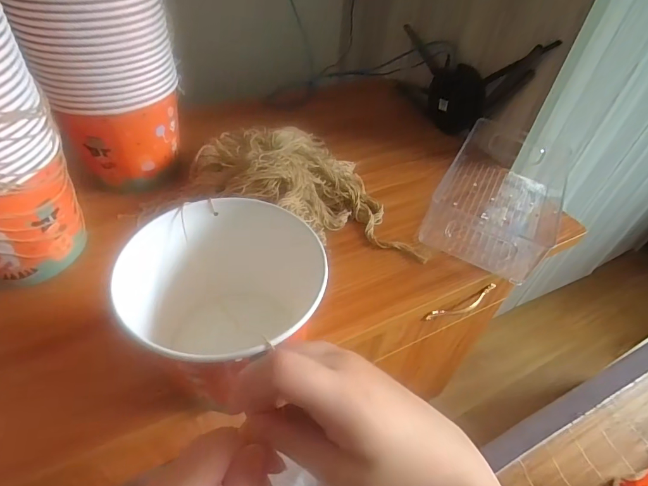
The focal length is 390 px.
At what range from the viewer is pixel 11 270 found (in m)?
0.409

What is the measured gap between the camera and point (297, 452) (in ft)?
0.716

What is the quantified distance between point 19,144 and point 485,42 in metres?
0.645

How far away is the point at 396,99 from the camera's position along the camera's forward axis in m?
0.766

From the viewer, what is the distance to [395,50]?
0.806 m

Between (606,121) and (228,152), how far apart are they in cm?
68.2

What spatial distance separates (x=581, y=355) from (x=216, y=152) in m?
1.319

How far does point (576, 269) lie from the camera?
1.330 m

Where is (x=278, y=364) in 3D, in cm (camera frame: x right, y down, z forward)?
(-2.3, 6.1, 19.7)

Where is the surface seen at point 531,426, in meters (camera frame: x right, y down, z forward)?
(0.404, 0.356, 0.758)

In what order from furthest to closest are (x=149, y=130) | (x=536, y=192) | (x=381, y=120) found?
1. (x=381, y=120)
2. (x=536, y=192)
3. (x=149, y=130)

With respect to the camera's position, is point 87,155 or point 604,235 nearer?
point 87,155

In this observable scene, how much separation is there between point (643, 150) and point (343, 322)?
90.2cm

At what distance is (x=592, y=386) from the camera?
2.514 feet

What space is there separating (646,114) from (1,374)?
1.094 meters

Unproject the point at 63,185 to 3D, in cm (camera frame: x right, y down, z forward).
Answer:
(-28.0, -6.1, 41.8)

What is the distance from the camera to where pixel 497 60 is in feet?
2.017

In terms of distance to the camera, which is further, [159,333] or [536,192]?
[536,192]

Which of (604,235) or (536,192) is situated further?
(604,235)

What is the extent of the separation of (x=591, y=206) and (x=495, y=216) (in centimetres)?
59.5

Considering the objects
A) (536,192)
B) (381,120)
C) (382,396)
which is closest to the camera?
(382,396)

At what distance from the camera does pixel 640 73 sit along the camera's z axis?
665 millimetres

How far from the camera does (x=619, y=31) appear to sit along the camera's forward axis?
55.4 cm
